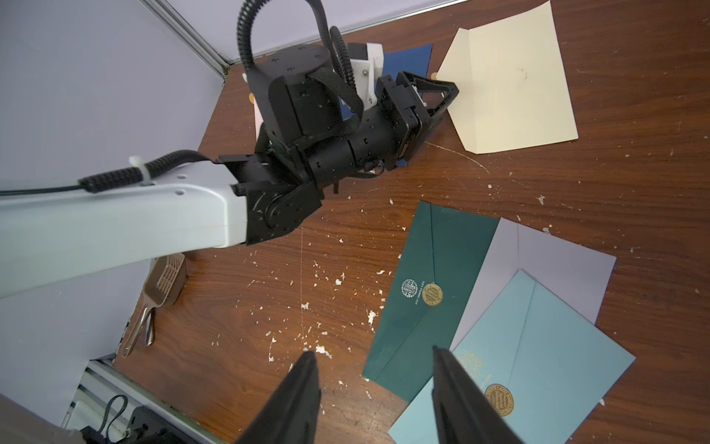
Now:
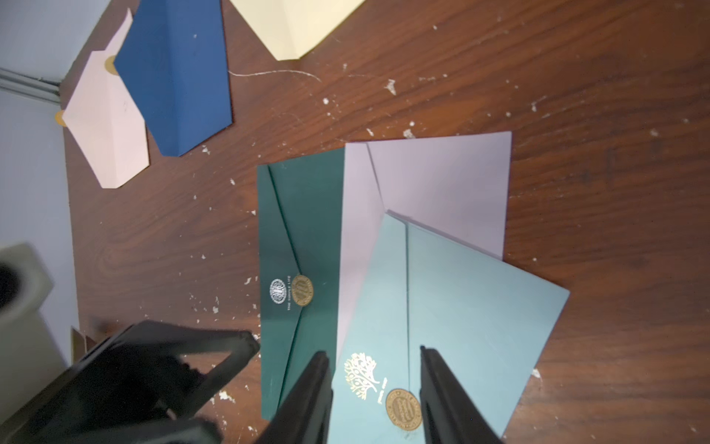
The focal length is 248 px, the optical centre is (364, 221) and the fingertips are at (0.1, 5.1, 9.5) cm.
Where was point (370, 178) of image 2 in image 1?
[514, 245]
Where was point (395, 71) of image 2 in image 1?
[546, 193]
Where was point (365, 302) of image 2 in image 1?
[487, 321]
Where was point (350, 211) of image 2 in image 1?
[492, 258]
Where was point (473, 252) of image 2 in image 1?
[577, 315]
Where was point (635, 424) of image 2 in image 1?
out of view
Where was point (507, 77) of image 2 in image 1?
[618, 228]
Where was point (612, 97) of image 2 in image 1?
[678, 264]
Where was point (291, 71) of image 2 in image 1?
[467, 158]
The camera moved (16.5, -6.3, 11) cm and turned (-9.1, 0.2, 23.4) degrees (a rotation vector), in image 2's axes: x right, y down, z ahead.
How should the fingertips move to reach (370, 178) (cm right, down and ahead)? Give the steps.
Match in image 1: (514, 245)
Lens distortion: small
Corrected for the turn = (514, 245) rotated by (9.1, -0.2, -23.4) degrees = (504, 144)
Parallax in x = 504 - 370 = 134 px
Pixels from centre = 504 - 364 = 140 px
Depth = (focal length * move right - pixels from centre * move ahead) / parallax = (248 * 16.5 - 140 * 11) / 134 = (4092 - 1540) / 134 = 2552 / 134 = 19.0 cm
Right of the camera ~ 0.5 cm
Down from the camera ~ -3.1 cm
Offset = (right, down, depth) - fingertips = (0.5, -3.1, 19.0) - (0.1, 5.1, 9.5) = (0.4, -8.2, 9.5) cm
Between the fingers? no
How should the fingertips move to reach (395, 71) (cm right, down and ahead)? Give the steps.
Match in image 1: (546, 193)
Lens distortion: small
Corrected for the turn = (546, 193) rotated by (9.1, -0.2, -23.4) degrees = (519, 78)
Parallax in x = 519 - 395 = 124 px
Pixels from centre = 519 - 364 = 155 px
Depth = (focal length * move right - pixels from centre * move ahead) / parallax = (248 * 16.5 - 155 * 11) / 124 = (4092 - 1705) / 124 = 2387 / 124 = 19.2 cm
Right of the camera ~ 2.4 cm
Down from the camera ~ -10.8 cm
Offset = (right, down, depth) - fingertips = (2.4, -10.8, 19.2) - (0.1, 5.1, 9.5) = (2.3, -15.9, 9.7) cm
Between the fingers? no
